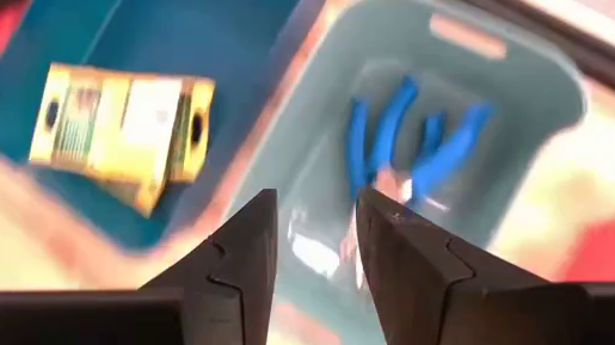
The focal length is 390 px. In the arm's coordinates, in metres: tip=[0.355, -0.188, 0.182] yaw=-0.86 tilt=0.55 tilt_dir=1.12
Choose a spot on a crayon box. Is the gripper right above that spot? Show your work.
Crayon box: at (122, 135)
Spot straight below the gripper: (361, 205)
Error right in the picture ≈ -0.174 m
Error up in the picture ≈ 0.052 m
Picture right, in the arm's axes = (cos(yaw), sin(yaw)) = (cos(-0.86), sin(-0.86)) = (0.652, -0.758)
Picture up, in the arm's axes = (-sin(yaw), cos(yaw)) = (0.758, 0.652)
Move = error right × picture right + error up × picture up = -0.174 × (0.652, -0.758) + 0.052 × (0.758, 0.652) = (-0.074, 0.166) m
Goal = tip + move = (0.355, -0.188) + (-0.074, 0.166) = (0.281, -0.022) m
Distance to move = √((-0.074)² + 0.166²) = 0.182 m
Lined up (within 0.02 m)? 0.182 ≥ 0.02, so no
